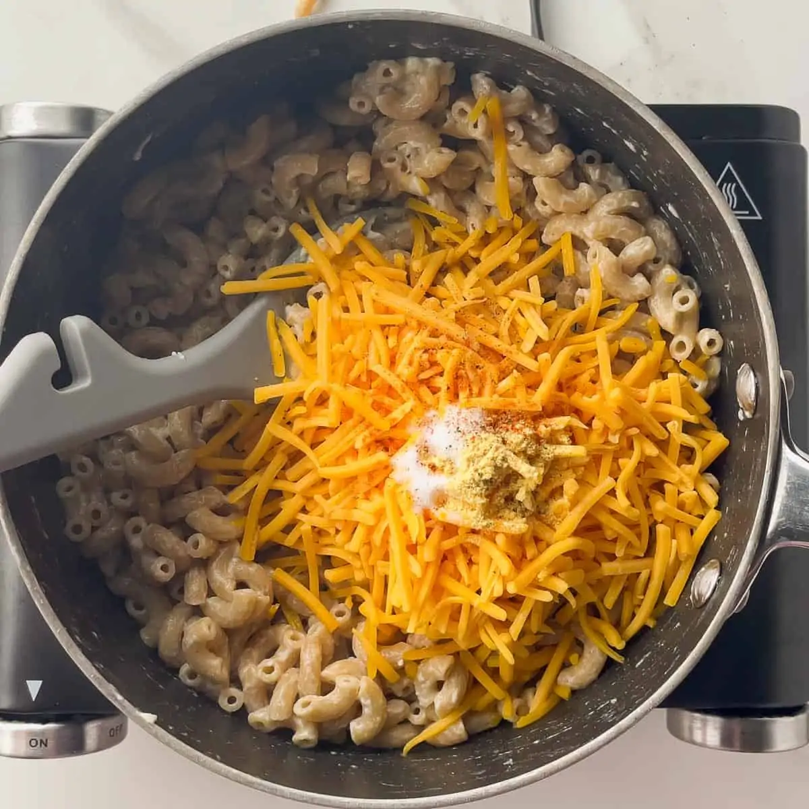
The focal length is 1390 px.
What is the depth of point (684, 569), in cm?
39.9
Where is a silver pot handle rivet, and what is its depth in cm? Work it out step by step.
Pixel: (745, 391)
Edge pixels: (745, 363), (747, 417)
Span in pixels = √((747 − 745)² + (417 − 363)²) = 54 px
True span ≈ 1.5 cm
Depth = focal length × true span ÷ span in pixels = 1390 × 1.5 ÷ 54 = 38.6 cm
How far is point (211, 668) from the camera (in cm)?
39.9
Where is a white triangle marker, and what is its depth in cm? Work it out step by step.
Pixel: (737, 194)
Edge pixels: (723, 169), (752, 219)
Span in pixels = √((752 − 723)² + (219 − 169)²) = 58 px
True span ≈ 1.7 cm
Depth = focal length × true span ÷ span in pixels = 1390 × 1.7 ÷ 58 = 40.7 cm
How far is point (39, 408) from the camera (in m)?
0.354
